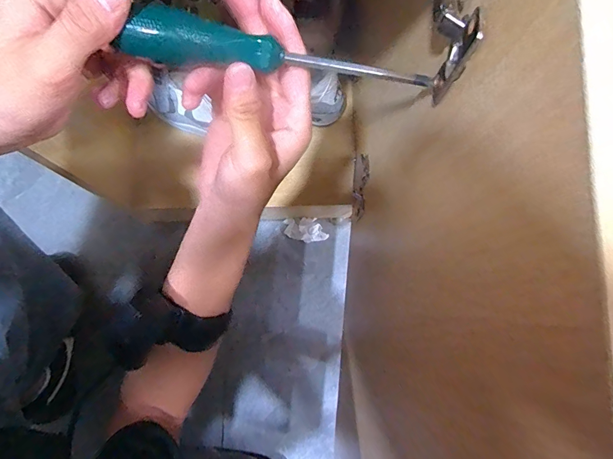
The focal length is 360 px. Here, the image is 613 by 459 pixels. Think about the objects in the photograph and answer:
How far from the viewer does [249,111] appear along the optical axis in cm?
21.8

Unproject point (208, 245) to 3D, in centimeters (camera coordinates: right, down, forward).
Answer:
(-7.9, 1.3, 28.7)

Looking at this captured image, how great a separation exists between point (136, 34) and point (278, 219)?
50.3cm

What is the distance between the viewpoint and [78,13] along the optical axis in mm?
178

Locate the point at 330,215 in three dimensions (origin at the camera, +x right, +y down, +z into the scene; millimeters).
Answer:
(46, -27, 691)

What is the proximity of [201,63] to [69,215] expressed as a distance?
62.2 centimetres

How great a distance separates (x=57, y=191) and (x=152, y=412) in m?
0.566

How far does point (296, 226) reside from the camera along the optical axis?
2.227 feet

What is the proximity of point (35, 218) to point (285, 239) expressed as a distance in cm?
48.9

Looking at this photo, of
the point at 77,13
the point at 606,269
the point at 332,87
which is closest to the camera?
the point at 606,269

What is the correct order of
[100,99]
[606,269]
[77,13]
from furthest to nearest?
[100,99] → [77,13] → [606,269]

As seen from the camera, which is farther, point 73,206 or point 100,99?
point 73,206

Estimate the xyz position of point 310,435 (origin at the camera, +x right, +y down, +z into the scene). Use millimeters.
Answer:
(7, 355, 610)

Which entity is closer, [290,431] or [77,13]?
[77,13]

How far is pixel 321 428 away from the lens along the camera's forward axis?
614mm

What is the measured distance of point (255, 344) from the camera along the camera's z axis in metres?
0.643

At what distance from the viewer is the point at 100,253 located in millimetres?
675

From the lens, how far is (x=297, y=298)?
66.2 cm

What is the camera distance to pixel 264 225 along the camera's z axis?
682mm

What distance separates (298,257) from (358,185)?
211mm

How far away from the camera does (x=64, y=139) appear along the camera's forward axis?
1.371ft

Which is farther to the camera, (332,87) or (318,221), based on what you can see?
(318,221)

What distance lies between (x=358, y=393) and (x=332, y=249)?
312 millimetres
